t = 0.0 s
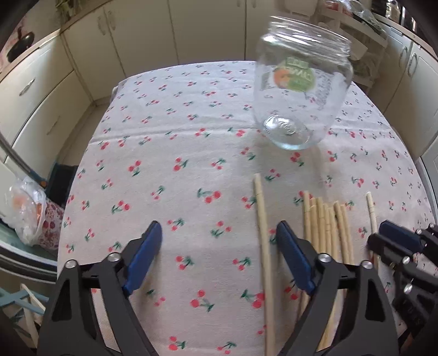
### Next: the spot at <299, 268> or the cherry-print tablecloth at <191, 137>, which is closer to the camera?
the spot at <299, 268>

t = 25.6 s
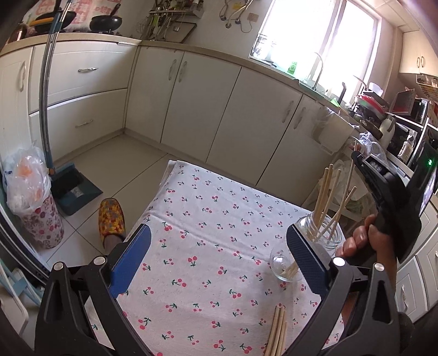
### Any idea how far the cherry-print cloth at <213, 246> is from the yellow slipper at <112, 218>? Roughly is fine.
17 in

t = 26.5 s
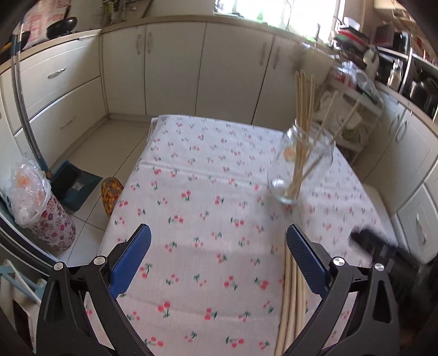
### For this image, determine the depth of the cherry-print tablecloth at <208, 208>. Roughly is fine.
9 in

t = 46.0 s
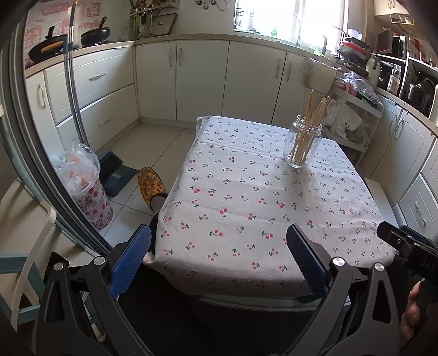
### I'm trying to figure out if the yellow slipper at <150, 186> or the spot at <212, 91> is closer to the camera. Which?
the yellow slipper at <150, 186>

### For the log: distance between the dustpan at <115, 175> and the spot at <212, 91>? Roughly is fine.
34 in

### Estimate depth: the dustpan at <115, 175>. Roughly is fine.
32 in

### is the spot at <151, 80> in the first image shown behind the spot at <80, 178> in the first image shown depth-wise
yes

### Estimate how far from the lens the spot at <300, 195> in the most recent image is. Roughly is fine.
13 in

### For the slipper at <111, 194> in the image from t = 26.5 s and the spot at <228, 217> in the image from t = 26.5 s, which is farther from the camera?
the slipper at <111, 194> in the image from t = 26.5 s

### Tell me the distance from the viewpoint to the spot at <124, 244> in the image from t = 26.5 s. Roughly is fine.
3 in

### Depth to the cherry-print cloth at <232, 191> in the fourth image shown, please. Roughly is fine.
12 in

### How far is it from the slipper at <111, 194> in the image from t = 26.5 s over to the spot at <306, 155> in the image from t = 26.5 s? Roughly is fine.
24 in

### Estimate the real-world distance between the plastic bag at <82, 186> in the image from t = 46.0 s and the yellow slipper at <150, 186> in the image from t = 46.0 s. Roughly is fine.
12 in

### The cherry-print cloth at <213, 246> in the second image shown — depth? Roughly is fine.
10 in

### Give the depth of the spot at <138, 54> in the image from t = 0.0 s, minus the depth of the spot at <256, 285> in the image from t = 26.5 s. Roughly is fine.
21 in

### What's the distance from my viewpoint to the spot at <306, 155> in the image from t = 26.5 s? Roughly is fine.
8 in

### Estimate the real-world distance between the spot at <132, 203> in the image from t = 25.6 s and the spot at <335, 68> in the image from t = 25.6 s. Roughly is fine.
76 in

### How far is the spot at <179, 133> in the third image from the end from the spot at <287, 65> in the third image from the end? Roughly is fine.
44 in

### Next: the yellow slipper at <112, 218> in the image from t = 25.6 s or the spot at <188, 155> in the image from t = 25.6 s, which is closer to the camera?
the yellow slipper at <112, 218> in the image from t = 25.6 s

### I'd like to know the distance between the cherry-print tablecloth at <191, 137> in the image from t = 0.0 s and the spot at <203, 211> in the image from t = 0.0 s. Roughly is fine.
3 in

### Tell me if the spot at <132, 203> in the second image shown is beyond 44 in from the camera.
no

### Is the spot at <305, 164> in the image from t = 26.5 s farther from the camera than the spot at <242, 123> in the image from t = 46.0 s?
no

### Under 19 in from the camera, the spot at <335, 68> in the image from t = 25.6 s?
no

